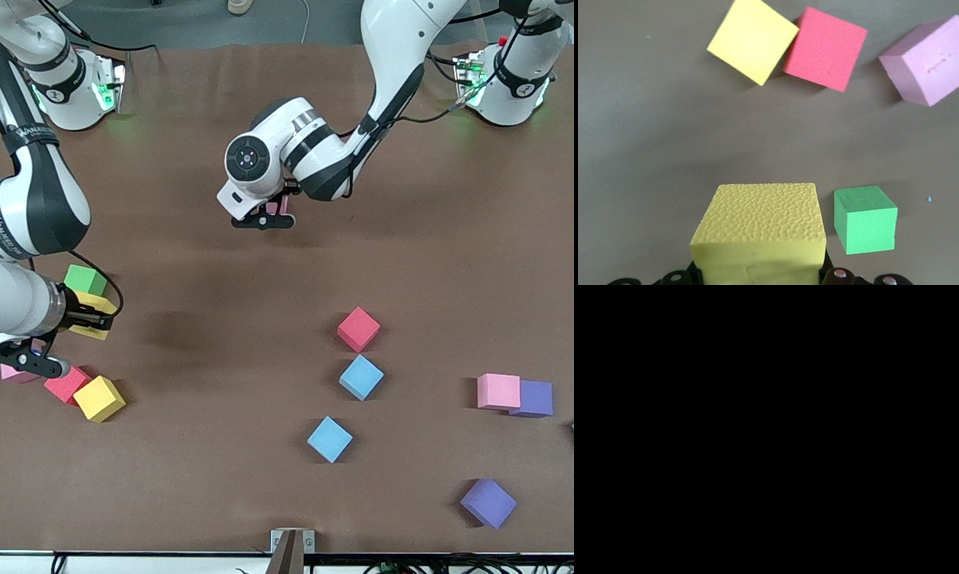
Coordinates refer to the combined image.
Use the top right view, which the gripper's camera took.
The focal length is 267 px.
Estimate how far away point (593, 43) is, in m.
0.29
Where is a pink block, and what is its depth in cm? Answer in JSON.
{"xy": [930, 60], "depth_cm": 25.5}
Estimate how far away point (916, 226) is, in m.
0.39
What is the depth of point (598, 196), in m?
0.34
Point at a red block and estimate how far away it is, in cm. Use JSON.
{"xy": [825, 49], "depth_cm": 24.6}
